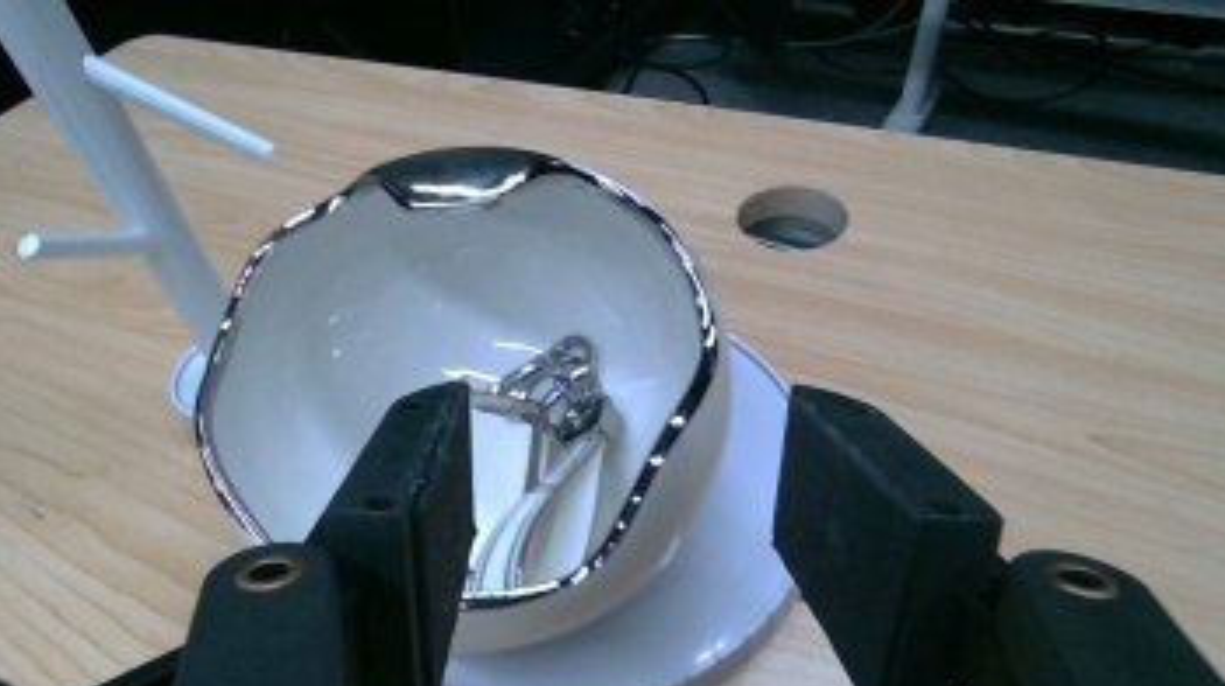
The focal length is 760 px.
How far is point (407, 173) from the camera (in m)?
0.190
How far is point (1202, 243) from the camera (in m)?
0.308
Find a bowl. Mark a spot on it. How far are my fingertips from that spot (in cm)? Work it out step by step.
Where the fingertips would meet: pixel (625, 478), depth: about 11.2 cm
Bowl: pixel (481, 271), depth: about 24.3 cm
Ahead = object depth - fingertip depth = 24.3 - 11.2 = 13.1 cm
Right of the fingertips: about -3.5 cm
Down from the fingertips: about -5.7 cm
Distance = sqrt(ahead^2 + right^2 + down^2) = sqrt(13.1^2 + (-3.5)^2 + (-5.7)^2) = 14.7 cm
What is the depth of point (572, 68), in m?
1.578
